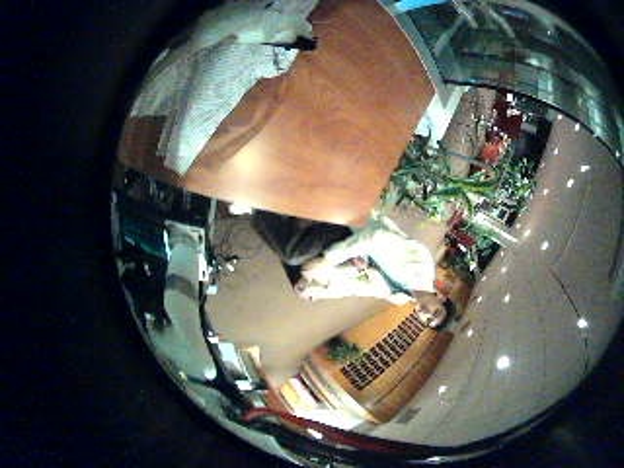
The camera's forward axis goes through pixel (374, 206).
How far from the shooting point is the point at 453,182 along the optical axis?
0.619 metres

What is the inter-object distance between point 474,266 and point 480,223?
8.921 feet

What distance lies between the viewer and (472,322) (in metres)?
3.674

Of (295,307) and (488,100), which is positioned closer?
(295,307)

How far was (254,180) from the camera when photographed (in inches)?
9.37

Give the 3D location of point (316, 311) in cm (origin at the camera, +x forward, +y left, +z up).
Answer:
(199.2, 94.9, -173.5)

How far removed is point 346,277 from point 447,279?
674.1 cm

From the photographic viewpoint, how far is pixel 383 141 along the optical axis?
41.4 cm

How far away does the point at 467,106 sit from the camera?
233.3 centimetres

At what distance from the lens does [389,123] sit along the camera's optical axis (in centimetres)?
39.7

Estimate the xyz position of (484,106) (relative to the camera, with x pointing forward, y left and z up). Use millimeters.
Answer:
(2728, -2865, 2593)

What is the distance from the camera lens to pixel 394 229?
0.930 metres

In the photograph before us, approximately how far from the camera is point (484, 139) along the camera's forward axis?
12.171 feet

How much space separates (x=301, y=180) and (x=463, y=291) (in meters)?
7.475

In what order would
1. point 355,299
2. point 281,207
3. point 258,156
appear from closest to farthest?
1. point 258,156
2. point 281,207
3. point 355,299

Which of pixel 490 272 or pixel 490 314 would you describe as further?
pixel 490 272

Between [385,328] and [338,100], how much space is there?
17.770ft

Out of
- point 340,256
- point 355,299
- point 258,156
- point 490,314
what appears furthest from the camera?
point 490,314

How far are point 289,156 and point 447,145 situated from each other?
2.832 metres

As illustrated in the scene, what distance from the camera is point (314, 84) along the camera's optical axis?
0.745ft

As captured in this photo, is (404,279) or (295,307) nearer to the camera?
(404,279)

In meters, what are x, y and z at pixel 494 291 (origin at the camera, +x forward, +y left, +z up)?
(3.836, -4.353, -3.108)

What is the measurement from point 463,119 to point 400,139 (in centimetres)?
307.4
